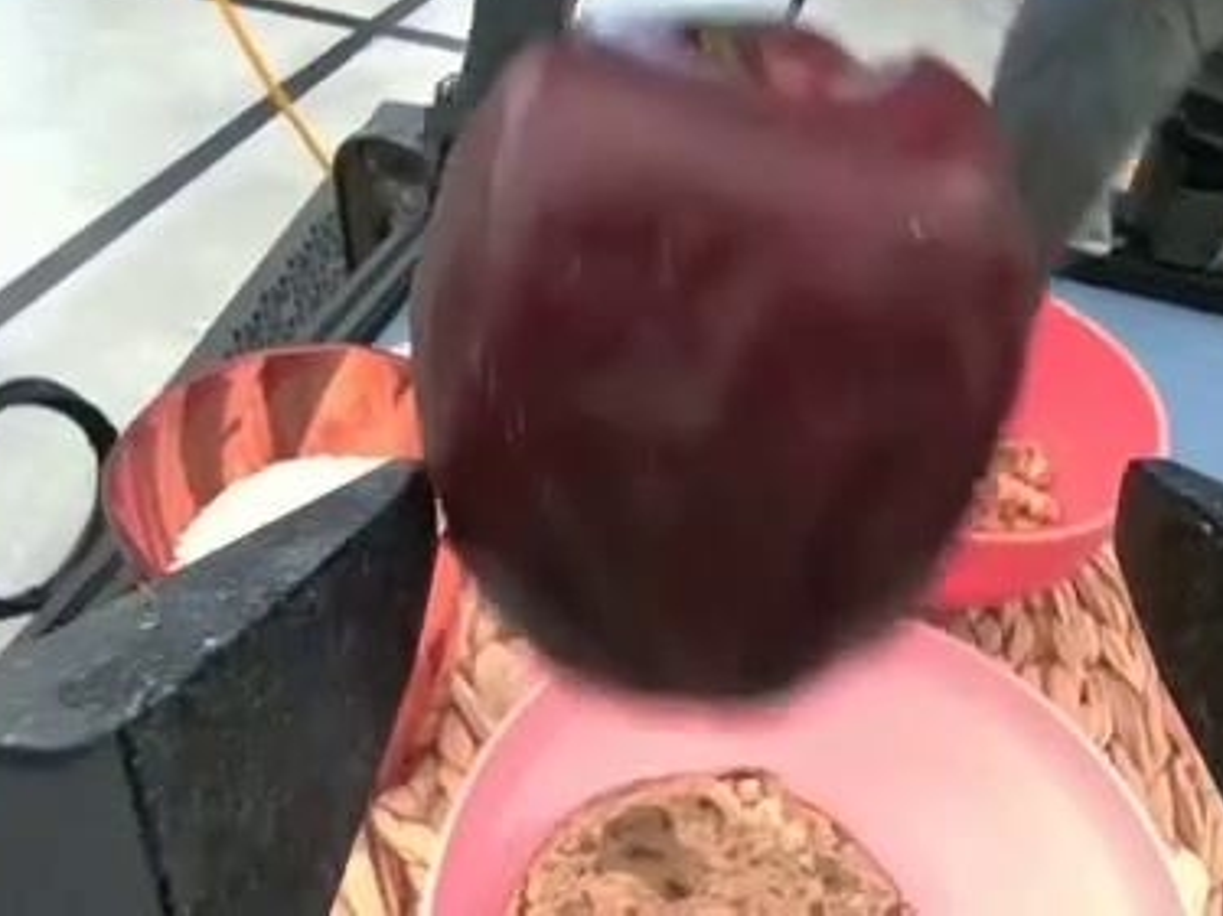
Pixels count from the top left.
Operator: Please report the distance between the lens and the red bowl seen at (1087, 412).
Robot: 391 millimeters
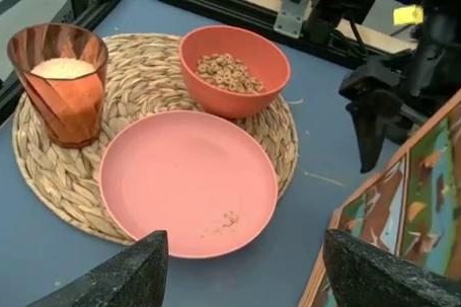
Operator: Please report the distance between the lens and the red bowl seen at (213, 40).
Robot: 470 millimeters
